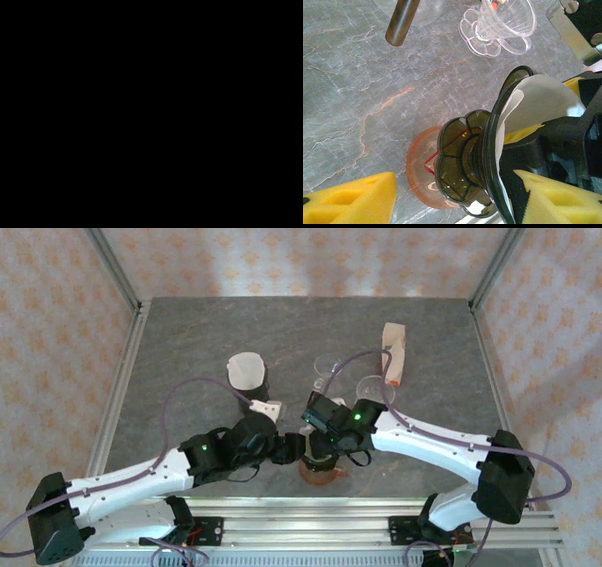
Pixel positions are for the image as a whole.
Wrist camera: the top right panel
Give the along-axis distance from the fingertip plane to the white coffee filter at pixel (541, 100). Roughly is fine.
5 cm more.
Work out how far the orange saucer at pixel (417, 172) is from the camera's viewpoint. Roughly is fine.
23 cm or so.
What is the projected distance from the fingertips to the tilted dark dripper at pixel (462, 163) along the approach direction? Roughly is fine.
Close to 6 cm.
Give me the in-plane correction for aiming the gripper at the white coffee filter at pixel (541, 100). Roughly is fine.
6 cm right and 3 cm up, then it's aligned.
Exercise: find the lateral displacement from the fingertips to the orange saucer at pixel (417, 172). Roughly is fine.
Close to 4 cm left.
